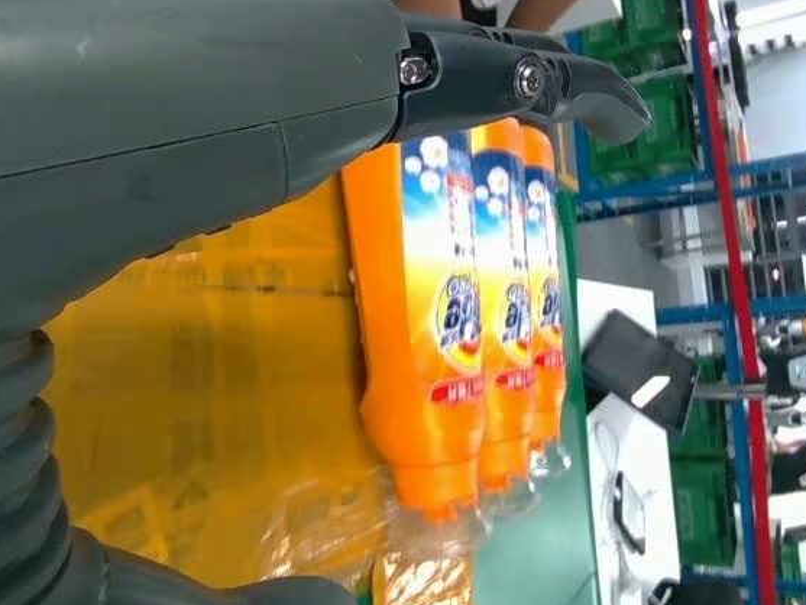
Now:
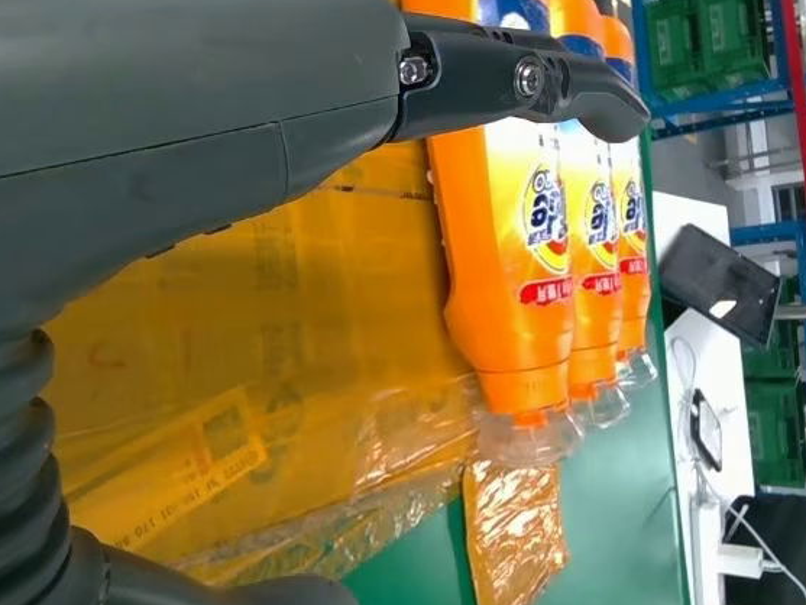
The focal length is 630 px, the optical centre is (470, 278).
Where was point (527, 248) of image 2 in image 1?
[439, 349]
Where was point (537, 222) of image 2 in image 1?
[450, 324]
